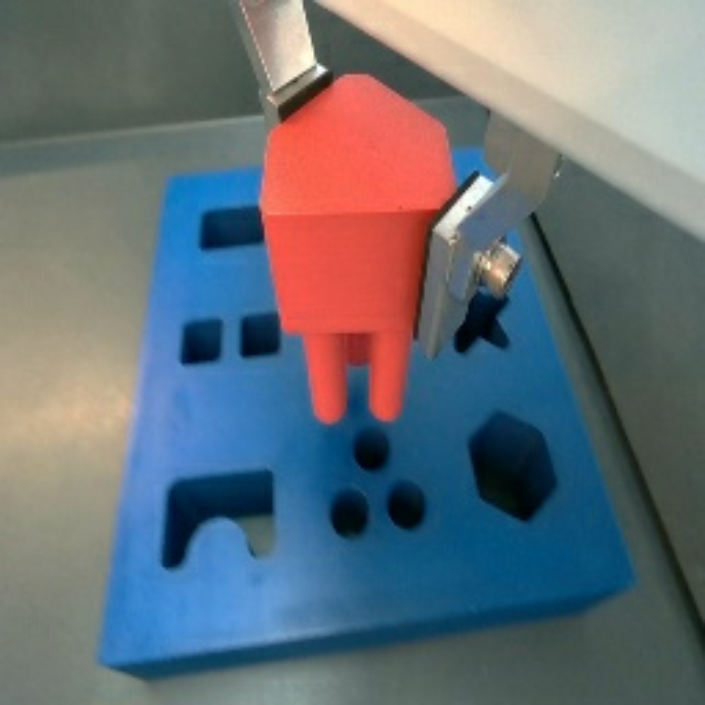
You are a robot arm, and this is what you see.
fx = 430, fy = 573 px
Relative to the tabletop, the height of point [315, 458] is 2 inches.
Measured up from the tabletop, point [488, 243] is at 7 inches.
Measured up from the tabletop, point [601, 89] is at 8 inches.
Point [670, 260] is 2 inches above the tabletop.
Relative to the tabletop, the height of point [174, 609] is 2 inches.
